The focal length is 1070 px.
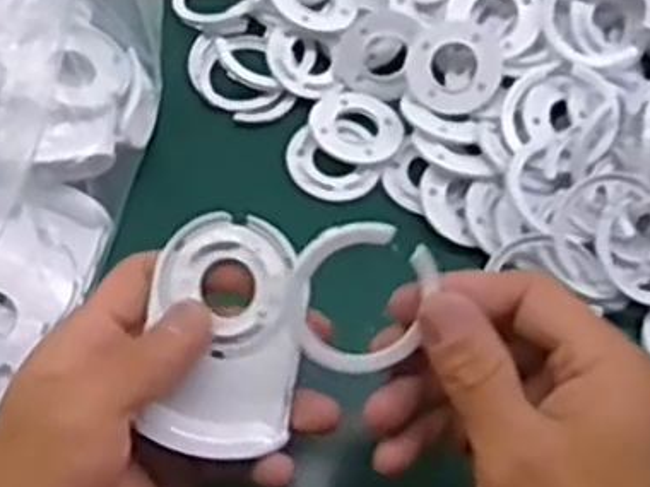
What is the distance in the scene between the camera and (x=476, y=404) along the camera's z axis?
341mm

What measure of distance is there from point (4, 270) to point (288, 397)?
0.146 metres

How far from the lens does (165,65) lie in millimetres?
522

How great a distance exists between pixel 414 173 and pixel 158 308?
0.549ft

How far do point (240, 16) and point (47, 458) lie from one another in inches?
10.55

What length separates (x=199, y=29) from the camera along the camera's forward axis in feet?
1.740

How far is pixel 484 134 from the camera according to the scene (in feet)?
1.651

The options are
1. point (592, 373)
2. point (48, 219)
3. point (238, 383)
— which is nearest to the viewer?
point (592, 373)

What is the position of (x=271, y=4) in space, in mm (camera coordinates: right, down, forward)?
(-27, -119, 527)

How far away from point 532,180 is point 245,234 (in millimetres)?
157

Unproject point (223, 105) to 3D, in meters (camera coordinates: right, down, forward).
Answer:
(-0.050, -0.067, 0.517)

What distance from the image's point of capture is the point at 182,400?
38.2 cm

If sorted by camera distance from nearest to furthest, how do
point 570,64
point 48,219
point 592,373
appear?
1. point 592,373
2. point 48,219
3. point 570,64

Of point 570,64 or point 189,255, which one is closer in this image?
point 189,255

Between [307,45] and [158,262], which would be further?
[307,45]

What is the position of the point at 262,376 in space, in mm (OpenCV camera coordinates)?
(-22, 47, 378)

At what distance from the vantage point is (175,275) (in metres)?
0.387

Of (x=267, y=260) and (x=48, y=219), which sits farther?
(x=48, y=219)

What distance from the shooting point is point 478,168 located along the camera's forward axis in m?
0.498

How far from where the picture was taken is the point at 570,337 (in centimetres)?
35.2

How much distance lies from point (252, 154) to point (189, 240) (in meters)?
0.130

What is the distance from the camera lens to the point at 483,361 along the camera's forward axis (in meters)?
0.346

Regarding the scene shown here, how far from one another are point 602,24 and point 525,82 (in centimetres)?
5.2
